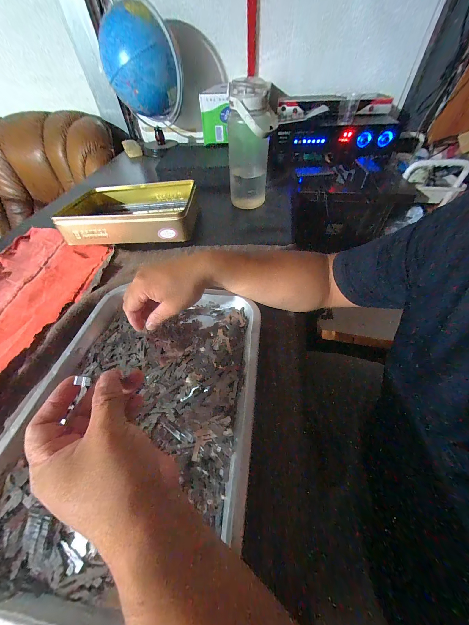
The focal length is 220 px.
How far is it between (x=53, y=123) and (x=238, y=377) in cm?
147.5

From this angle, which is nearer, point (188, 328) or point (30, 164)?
point (188, 328)

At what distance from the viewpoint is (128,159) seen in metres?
0.997

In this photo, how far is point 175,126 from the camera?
1.086 m

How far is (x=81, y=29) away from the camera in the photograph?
34.48 inches

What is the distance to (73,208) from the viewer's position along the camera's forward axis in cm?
47.9

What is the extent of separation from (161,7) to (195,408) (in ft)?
5.210

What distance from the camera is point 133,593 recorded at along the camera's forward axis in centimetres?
12.2

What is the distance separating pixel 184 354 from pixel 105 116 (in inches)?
61.41

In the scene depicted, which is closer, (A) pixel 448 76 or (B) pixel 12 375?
(B) pixel 12 375

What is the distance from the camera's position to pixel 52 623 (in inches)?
6.44

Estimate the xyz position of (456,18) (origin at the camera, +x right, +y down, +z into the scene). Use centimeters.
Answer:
(75.2, -99.7, 73.3)

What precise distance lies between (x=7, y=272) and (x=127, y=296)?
0.415 m

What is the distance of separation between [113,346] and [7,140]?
4.819ft

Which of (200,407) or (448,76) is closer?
(200,407)

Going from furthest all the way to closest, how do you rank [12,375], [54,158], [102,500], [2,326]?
[54,158] > [2,326] > [12,375] > [102,500]

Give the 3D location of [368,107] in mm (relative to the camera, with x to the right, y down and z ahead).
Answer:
(520, -793, 838)

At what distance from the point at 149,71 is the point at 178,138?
331mm

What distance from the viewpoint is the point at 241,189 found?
590 millimetres

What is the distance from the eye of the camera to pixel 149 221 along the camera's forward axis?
1.497 feet

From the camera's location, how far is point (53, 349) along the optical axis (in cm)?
33.4

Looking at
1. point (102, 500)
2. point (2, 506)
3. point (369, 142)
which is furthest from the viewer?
point (369, 142)

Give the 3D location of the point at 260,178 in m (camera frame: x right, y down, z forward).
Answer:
(0.067, -0.346, 0.560)
